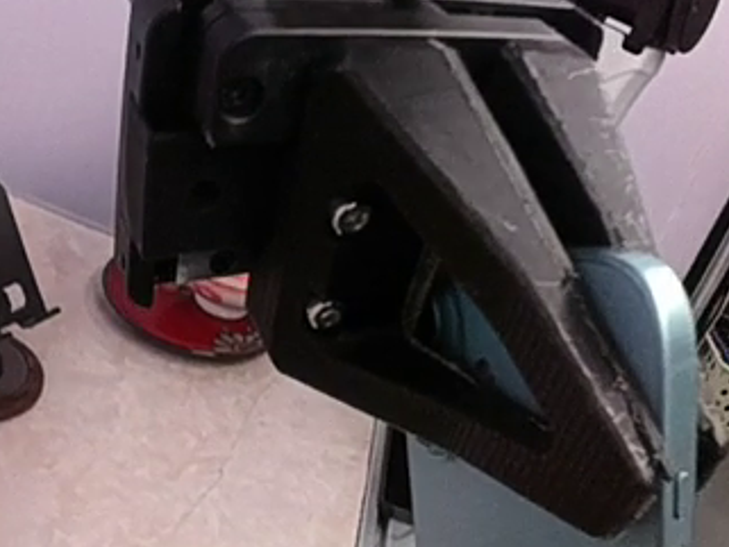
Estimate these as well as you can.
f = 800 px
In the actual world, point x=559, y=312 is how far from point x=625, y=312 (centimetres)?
0.9 cm
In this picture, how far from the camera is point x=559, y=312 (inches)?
4.1 in
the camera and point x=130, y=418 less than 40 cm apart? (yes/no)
no
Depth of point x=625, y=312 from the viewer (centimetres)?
10.3 cm
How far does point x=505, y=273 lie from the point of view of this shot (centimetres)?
10.7 cm
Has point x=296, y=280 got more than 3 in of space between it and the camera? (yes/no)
yes
